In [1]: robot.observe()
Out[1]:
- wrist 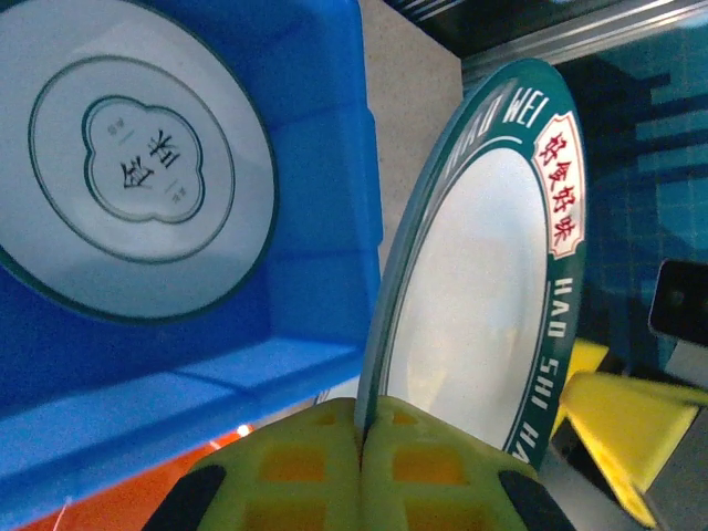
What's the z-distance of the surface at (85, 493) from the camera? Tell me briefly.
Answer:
0.14 m or so.
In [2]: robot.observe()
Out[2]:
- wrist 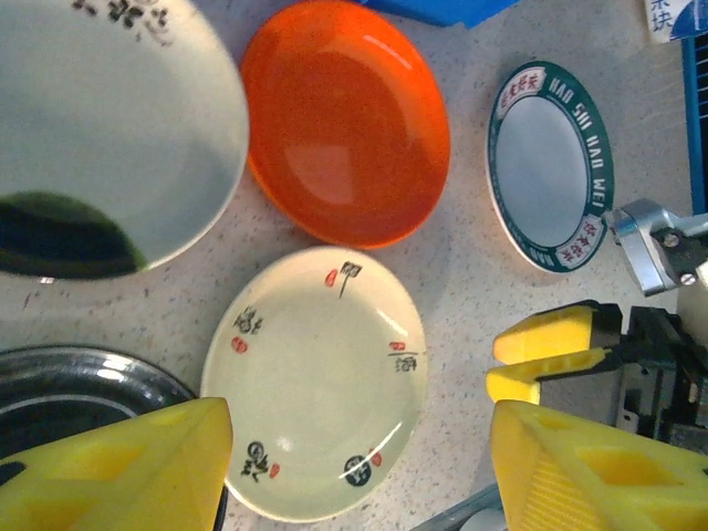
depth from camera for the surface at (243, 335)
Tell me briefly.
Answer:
It's 0.23 m away.
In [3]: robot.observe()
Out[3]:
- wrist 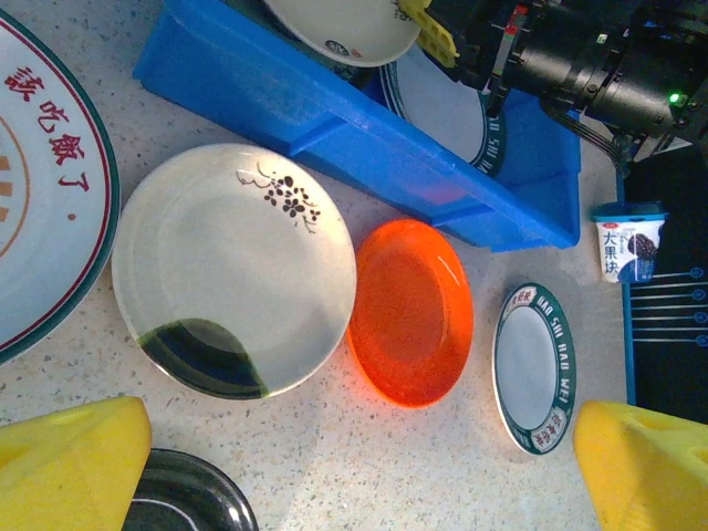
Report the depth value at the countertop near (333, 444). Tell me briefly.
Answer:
Somewhere near 0.30 m.
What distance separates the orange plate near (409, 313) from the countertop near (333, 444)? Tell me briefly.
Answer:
Somewhere around 0.12 m.
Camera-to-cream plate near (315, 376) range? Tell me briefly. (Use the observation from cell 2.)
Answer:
Its depth is about 0.26 m.
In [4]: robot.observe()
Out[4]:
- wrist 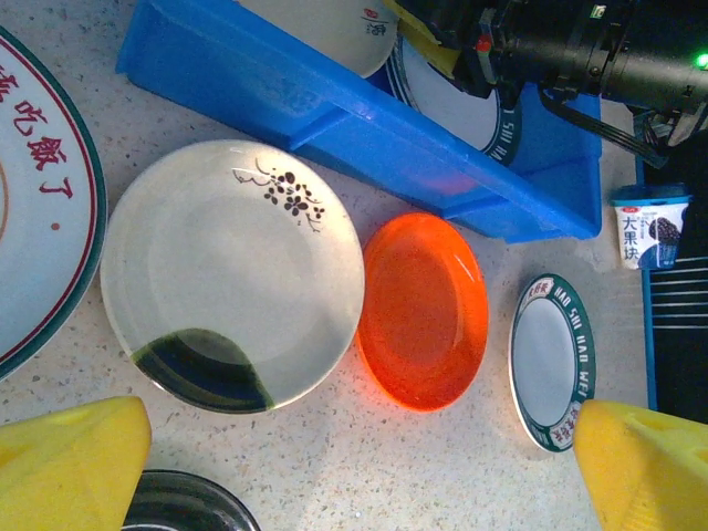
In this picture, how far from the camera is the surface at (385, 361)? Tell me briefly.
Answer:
Its depth is about 0.31 m.
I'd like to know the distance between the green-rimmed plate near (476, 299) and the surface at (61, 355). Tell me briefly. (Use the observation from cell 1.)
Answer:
0.20 m
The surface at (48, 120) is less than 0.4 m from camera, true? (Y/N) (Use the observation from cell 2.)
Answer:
Y.
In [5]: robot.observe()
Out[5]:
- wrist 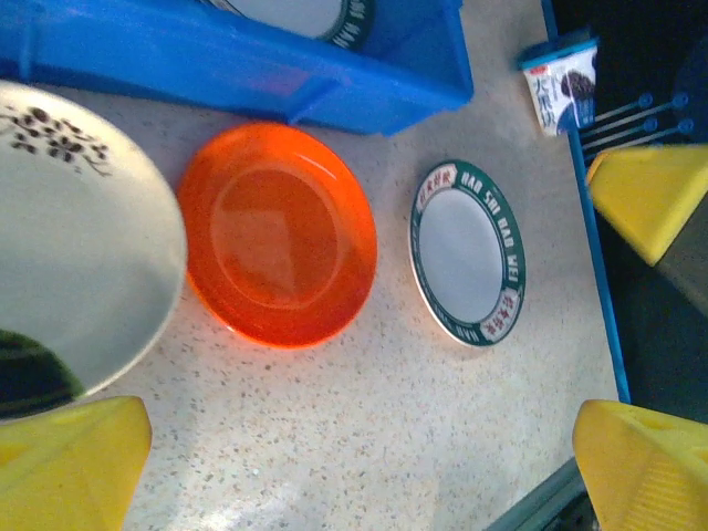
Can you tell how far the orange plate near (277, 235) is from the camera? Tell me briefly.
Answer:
It's 0.29 m away.
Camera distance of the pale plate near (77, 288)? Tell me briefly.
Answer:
Looks like 0.22 m.
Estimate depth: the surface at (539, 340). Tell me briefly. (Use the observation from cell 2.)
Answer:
Roughly 0.27 m.
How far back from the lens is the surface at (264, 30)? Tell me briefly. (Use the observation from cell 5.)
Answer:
Roughly 0.20 m.
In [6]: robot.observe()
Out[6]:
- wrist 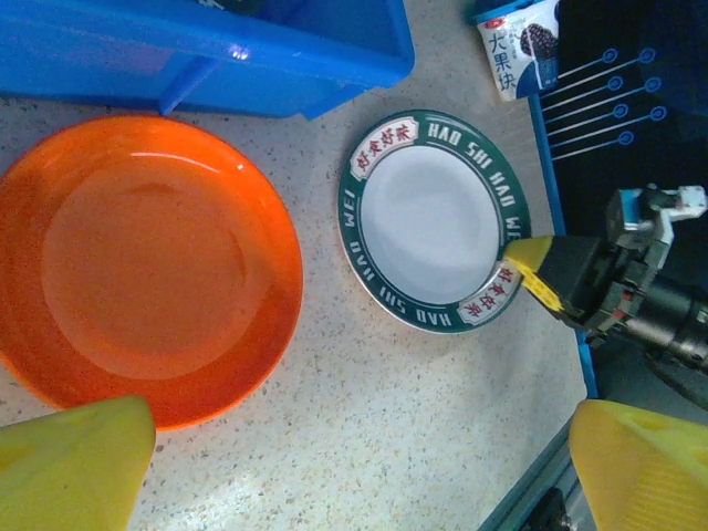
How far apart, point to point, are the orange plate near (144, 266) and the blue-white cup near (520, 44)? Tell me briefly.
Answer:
The distance is about 0.44 m.
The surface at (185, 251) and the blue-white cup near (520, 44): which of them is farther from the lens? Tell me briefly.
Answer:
The blue-white cup near (520, 44), by depth.
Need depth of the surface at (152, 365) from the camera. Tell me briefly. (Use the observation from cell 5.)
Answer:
0.24 m or so.
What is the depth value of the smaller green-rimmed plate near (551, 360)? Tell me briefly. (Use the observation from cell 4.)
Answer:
Somewhere near 0.47 m.
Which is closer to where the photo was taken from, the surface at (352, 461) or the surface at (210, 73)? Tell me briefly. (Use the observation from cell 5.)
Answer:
The surface at (210, 73), it seems.
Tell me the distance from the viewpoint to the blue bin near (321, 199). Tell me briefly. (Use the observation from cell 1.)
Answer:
It's about 0.29 m away.
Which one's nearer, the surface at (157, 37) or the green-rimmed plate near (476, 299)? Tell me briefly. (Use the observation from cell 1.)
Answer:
the green-rimmed plate near (476, 299)
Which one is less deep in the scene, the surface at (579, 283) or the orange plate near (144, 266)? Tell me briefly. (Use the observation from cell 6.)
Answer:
The orange plate near (144, 266) sits closer.
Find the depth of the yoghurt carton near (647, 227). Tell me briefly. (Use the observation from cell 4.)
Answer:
Looks like 0.58 m.
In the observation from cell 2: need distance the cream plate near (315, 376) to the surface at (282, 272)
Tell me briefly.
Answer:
0.07 m
